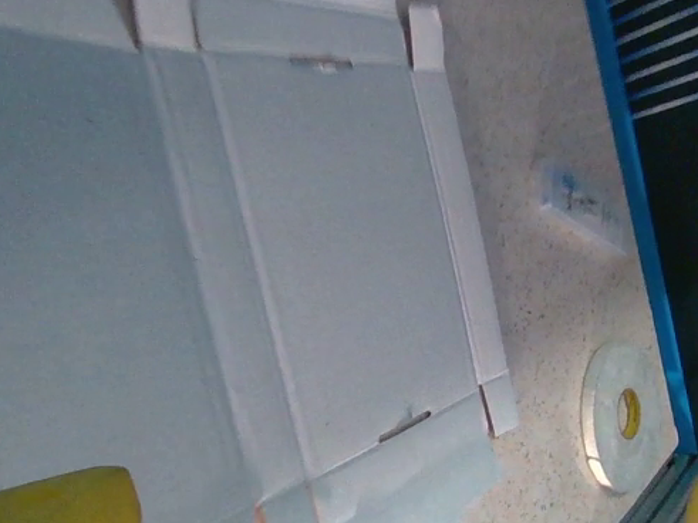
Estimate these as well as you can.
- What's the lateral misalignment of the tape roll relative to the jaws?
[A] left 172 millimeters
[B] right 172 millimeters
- [B]
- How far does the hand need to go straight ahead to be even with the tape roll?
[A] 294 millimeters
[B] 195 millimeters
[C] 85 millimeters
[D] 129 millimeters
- [A]
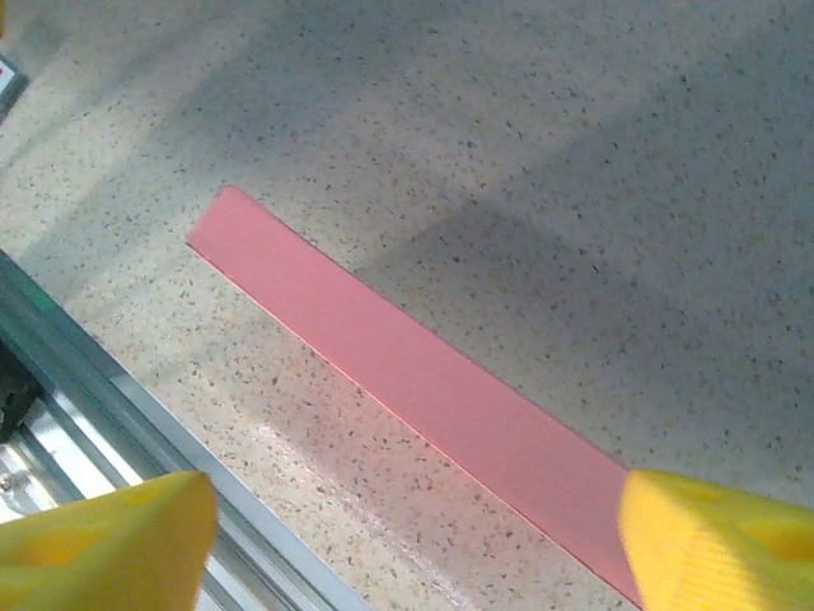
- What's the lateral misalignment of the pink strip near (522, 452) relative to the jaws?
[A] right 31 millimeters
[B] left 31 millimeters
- [A]
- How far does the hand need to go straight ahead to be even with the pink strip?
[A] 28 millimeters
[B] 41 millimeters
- [B]
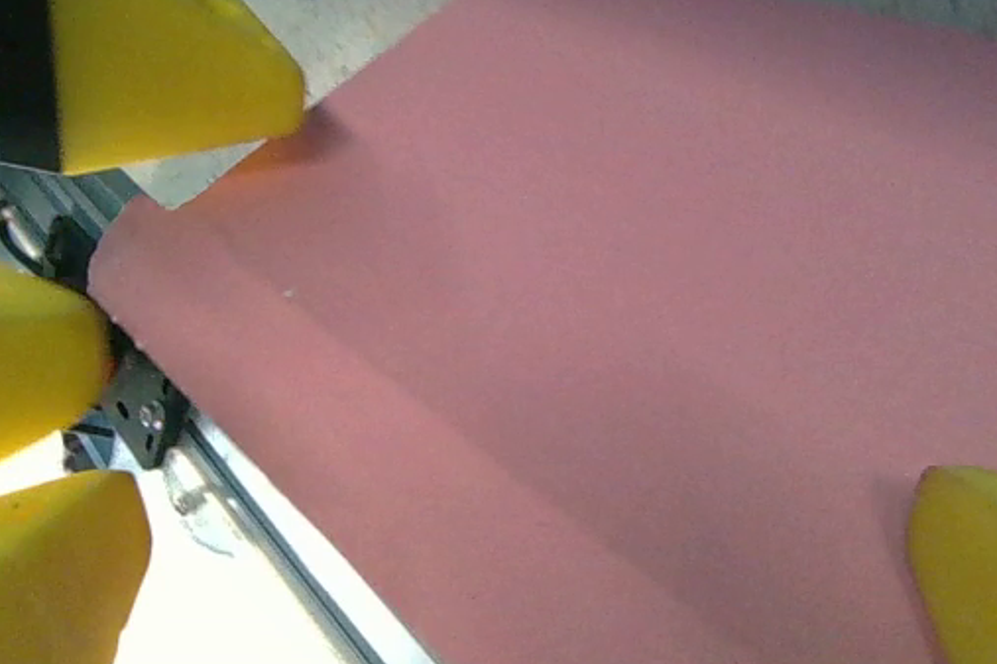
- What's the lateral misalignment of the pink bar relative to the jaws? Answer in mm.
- right 16 millimeters
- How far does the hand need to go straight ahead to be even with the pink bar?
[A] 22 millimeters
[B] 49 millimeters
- [B]
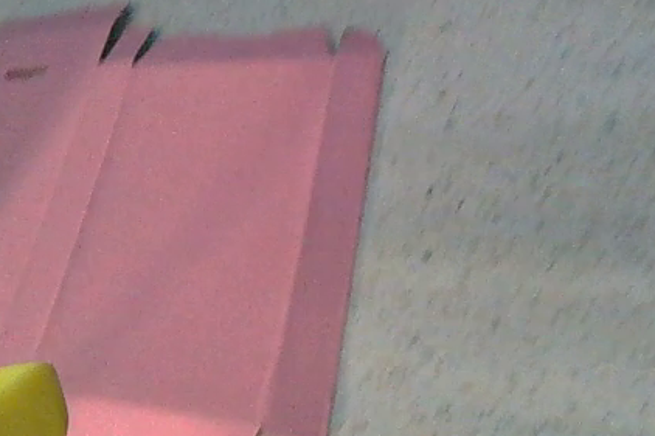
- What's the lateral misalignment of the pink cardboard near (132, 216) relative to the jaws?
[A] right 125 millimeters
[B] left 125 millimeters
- [B]
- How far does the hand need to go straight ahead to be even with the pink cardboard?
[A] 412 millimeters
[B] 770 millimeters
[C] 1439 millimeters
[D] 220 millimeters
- [D]
